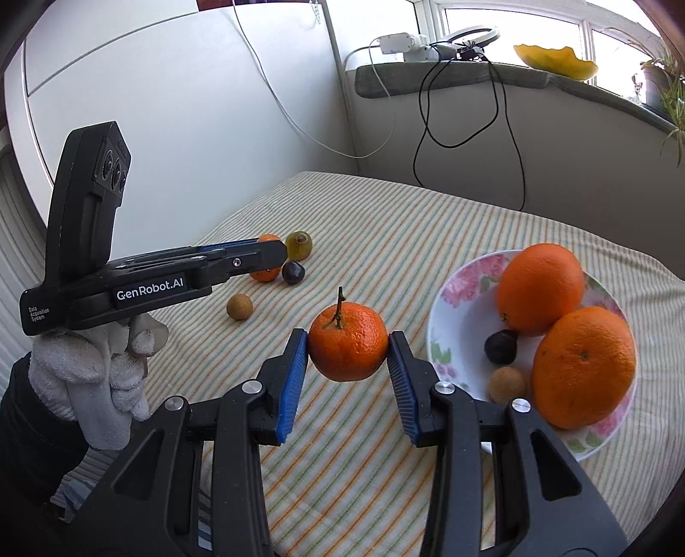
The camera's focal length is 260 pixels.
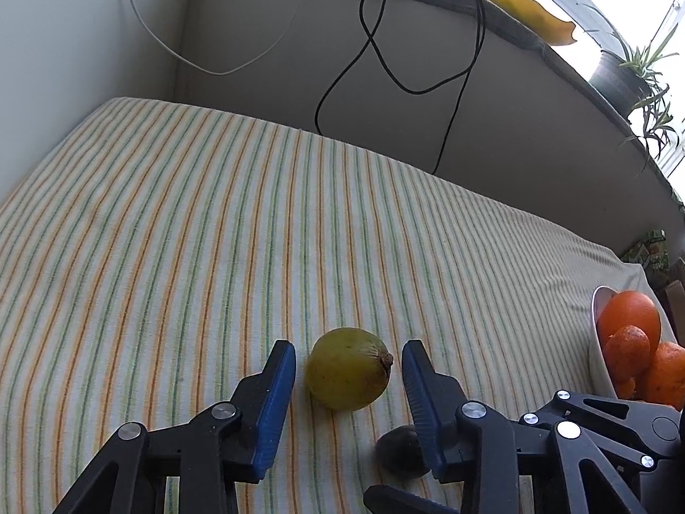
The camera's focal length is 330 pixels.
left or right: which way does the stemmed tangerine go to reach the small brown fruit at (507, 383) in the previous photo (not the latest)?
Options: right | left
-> right
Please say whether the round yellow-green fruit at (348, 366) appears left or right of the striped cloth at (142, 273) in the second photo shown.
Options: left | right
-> right
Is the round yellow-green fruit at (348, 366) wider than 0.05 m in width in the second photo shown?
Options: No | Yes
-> No
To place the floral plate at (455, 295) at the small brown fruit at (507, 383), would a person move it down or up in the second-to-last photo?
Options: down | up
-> down
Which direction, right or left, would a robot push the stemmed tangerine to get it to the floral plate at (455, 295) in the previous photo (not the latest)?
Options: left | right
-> right
